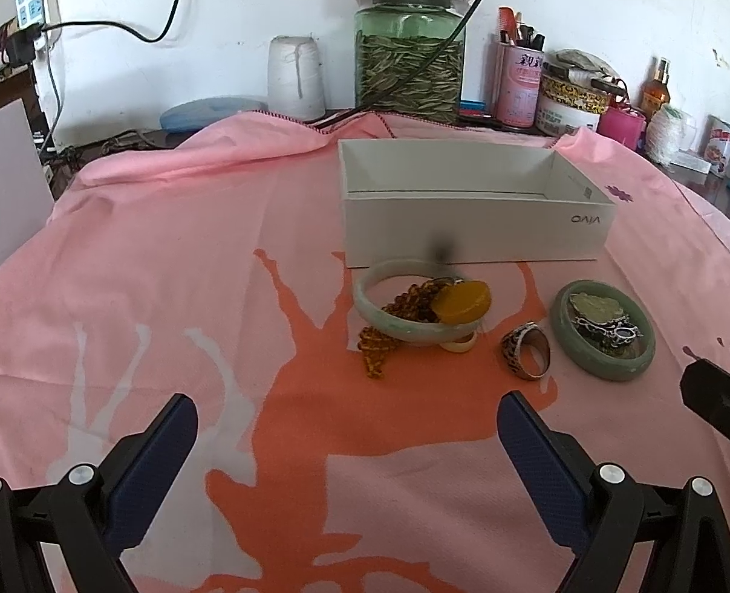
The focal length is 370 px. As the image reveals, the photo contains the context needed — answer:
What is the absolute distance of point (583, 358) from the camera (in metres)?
0.166

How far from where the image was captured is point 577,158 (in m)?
0.378

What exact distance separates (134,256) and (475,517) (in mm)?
261

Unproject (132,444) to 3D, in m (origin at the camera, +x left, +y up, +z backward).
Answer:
(0.057, -0.037, -0.073)

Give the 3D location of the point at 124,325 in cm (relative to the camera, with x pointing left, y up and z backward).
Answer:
(13.9, -1.7, -18.3)

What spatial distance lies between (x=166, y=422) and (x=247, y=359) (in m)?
0.086

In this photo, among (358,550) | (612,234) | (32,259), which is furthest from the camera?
(612,234)

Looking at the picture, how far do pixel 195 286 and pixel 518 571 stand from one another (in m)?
0.220

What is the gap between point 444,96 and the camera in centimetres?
35.5

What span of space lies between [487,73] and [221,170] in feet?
1.315

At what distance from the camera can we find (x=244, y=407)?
151mm

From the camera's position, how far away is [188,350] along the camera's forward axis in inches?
6.82

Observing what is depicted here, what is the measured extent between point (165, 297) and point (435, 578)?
0.202 metres

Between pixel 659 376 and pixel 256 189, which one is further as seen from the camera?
pixel 256 189

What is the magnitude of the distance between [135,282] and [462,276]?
0.209 m

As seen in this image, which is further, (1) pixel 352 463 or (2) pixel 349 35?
(2) pixel 349 35

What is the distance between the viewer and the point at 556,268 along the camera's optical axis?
22.7 centimetres

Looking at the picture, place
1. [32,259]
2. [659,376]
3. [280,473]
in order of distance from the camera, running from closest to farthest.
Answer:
[280,473] < [659,376] < [32,259]

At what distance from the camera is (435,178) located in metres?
0.284

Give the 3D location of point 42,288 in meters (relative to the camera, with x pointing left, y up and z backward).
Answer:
(0.240, 0.005, -0.200)

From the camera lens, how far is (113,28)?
34.0 cm

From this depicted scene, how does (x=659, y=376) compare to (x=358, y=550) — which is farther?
(x=659, y=376)

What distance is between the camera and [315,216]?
0.263 metres
